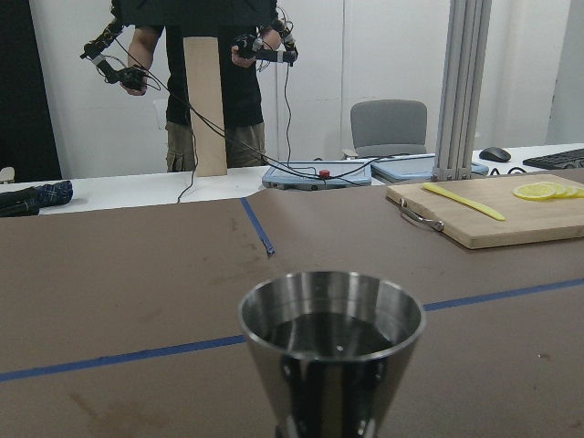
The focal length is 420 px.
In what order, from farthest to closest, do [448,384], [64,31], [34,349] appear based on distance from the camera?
1. [64,31]
2. [34,349]
3. [448,384]

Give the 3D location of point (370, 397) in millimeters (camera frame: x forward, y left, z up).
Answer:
(178, -32, -74)

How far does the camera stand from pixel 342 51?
259.3 centimetres

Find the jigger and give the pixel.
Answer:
[331, 347]

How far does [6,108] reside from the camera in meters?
2.08

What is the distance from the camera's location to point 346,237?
55.2cm

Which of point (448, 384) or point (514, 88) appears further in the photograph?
point (514, 88)

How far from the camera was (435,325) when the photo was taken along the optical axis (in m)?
0.36

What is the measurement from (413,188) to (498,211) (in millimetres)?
146

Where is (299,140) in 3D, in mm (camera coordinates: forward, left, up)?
(2715, -46, 515)

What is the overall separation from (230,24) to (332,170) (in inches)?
19.64

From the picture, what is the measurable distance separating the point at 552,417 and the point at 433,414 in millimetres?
74

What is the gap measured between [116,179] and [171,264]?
91.9 centimetres

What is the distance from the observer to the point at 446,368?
312mm

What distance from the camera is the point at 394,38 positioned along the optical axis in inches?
104.64

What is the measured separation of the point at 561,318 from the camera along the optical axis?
371 mm

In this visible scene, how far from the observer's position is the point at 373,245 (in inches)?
20.68

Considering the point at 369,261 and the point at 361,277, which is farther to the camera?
the point at 369,261
